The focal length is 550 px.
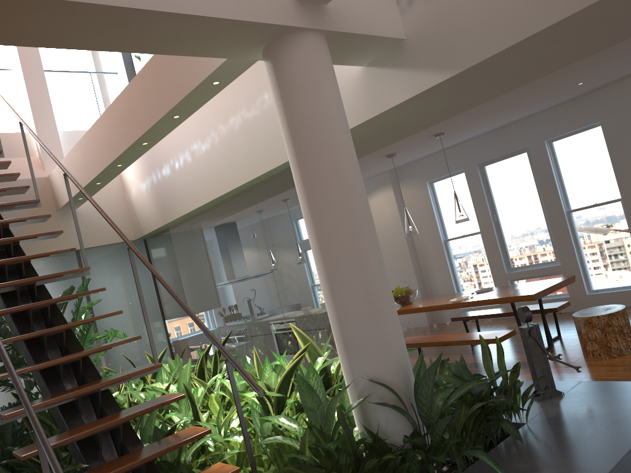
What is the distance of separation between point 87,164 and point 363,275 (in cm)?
338

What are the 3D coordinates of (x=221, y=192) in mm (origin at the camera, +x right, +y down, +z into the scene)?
(-808, -379, 4701)

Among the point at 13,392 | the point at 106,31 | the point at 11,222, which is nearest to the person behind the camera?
the point at 106,31

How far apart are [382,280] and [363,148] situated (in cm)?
186

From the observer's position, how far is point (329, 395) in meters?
3.50

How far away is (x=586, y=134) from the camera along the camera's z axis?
703 cm

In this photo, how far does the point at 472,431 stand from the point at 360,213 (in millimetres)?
1260

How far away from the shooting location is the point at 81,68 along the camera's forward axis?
7.71 m

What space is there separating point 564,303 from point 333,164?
4565mm

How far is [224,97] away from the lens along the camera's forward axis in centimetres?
443

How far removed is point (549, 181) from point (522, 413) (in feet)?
16.3

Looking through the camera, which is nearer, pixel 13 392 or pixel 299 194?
pixel 299 194

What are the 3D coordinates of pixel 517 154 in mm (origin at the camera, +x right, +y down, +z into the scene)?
(2857, -1161, 7711)

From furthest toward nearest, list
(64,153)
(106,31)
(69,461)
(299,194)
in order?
(64,153) > (69,461) > (299,194) > (106,31)

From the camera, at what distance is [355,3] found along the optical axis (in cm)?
279

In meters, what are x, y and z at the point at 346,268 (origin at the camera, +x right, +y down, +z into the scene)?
(0.14, 0.15, 2.51)

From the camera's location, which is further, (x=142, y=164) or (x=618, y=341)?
(x=142, y=164)

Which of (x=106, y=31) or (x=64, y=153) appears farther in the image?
(x=64, y=153)

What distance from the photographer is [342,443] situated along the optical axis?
8.05 feet

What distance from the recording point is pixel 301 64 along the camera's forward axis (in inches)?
100

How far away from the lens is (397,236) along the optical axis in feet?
30.8

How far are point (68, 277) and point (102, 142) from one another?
1412mm

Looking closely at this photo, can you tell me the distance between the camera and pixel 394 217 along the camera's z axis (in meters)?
9.38
